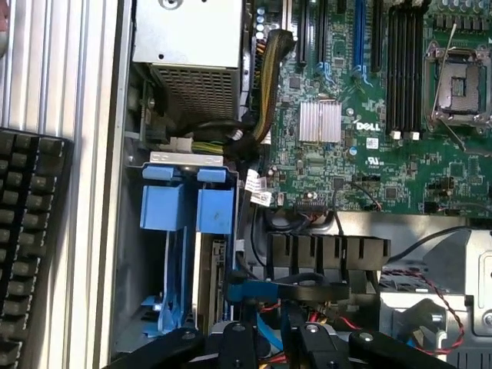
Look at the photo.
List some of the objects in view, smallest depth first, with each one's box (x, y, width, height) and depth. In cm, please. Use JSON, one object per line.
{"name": "silver heat sink", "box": [133, 0, 111, 124], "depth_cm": 17.5}
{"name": "black cable bundle", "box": [175, 119, 77, 18], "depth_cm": 23.6}
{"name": "black cable bundle", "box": [253, 29, 42, 114], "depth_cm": 24.4}
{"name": "black cable bundle", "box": [224, 132, 34, 29], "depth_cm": 25.2}
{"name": "black keyboard", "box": [0, 128, 73, 241], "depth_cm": 30.2}
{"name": "black cable bundle", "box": [263, 209, 48, 23], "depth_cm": 30.8}
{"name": "green motherboard", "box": [265, 0, 227, 218], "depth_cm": 30.9}
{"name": "silver heat sink", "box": [298, 101, 43, 42], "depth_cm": 31.2}

